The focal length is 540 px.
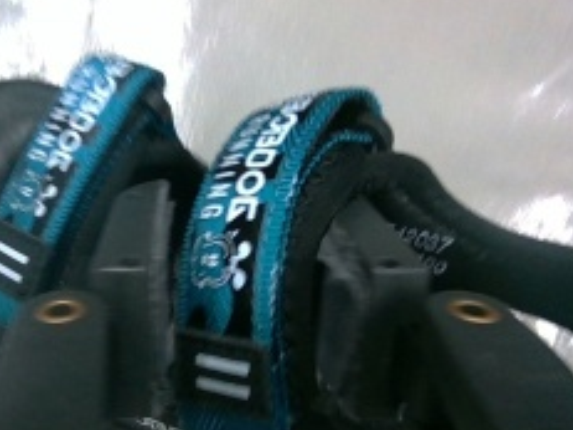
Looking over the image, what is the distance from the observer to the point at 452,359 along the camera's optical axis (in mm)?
70

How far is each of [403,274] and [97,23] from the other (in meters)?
0.147

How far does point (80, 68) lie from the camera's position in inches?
4.27

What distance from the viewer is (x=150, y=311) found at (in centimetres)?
7.9

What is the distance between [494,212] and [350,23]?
8.2 cm

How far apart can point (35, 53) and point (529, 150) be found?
0.553 ft

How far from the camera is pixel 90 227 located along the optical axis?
3.77 inches

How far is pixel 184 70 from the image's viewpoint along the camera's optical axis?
0.181 metres

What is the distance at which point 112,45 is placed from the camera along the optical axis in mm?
178

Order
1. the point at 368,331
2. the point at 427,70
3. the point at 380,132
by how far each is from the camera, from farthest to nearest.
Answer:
the point at 427,70 → the point at 380,132 → the point at 368,331

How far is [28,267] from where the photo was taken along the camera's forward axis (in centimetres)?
8.9

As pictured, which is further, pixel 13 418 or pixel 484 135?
pixel 484 135

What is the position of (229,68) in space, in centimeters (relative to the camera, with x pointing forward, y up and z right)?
(18.5, 5.0, -2.0)

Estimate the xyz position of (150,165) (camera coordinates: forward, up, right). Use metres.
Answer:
(0.111, 0.010, -0.029)

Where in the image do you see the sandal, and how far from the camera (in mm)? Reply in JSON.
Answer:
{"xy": [48, 177], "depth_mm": 93}

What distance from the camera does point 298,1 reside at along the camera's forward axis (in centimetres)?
20.0

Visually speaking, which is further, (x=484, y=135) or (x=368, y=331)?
(x=484, y=135)

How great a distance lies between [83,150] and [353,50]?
124mm
